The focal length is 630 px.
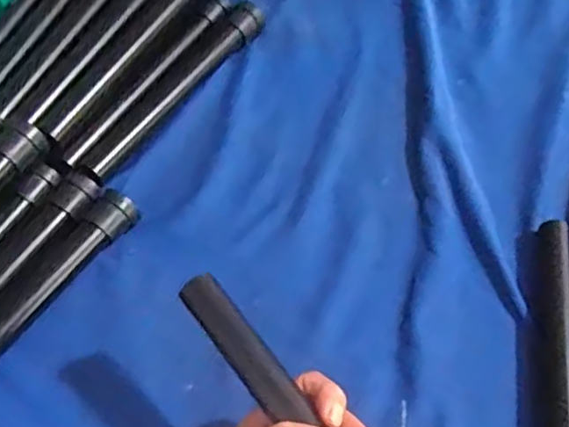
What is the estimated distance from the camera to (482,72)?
24.63 inches

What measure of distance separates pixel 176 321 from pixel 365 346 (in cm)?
14.5

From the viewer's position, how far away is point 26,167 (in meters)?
0.529

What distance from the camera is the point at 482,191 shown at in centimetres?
53.6

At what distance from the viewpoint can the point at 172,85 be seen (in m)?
0.624

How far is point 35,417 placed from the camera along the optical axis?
0.440m

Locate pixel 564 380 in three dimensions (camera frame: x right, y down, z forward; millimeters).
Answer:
(197, 117, 417)

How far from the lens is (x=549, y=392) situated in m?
0.418

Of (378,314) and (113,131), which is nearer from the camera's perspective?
(378,314)

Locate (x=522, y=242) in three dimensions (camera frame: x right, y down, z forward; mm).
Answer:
(196, 24, 504)

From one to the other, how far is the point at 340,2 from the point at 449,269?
35.0 cm

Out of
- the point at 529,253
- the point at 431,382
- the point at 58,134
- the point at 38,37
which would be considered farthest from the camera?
the point at 38,37

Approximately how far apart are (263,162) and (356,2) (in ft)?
0.791

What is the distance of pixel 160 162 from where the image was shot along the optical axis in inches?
22.61

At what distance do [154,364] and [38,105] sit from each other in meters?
0.252

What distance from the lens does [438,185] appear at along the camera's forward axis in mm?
543

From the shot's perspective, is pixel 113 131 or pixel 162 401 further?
pixel 113 131

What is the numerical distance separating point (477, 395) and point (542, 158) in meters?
0.237

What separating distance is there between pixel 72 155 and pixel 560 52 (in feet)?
1.570

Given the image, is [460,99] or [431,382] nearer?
[431,382]

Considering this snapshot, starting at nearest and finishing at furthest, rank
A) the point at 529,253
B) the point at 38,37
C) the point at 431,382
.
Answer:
the point at 431,382, the point at 529,253, the point at 38,37

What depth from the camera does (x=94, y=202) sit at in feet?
1.714

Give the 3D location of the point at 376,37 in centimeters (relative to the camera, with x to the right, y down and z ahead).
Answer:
(9.6, -17.7, 67.1)
